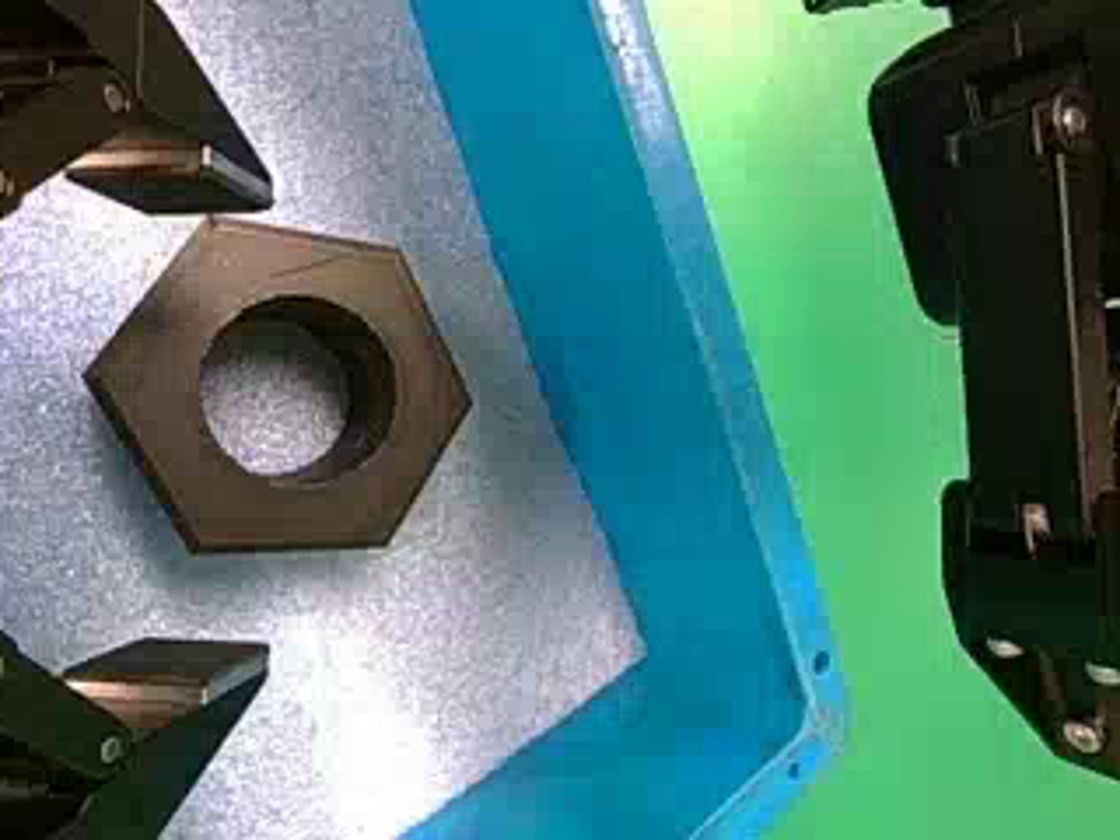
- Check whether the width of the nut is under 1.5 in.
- No.
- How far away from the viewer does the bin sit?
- It's 9.2 in away.
